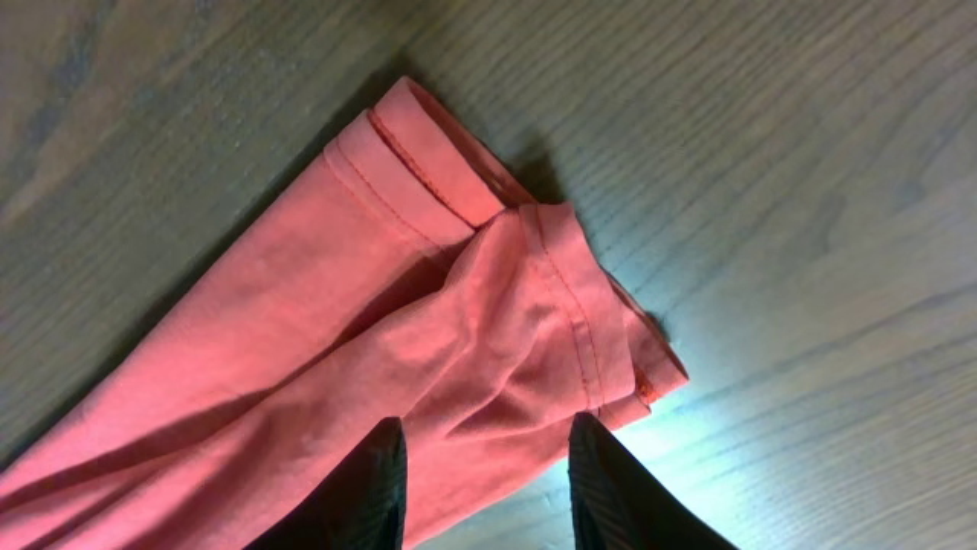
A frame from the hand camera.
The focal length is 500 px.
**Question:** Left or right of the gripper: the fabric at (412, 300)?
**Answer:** The lateral correction needed for the fabric is to the left.

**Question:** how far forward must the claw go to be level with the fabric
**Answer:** The forward distance from the fingertips along the approach axis to the fabric is 84 mm.

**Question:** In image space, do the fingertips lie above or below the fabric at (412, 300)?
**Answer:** The fingertips appear below the fabric at (412, 300) in the picture.

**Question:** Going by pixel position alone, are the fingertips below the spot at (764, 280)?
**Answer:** Yes.

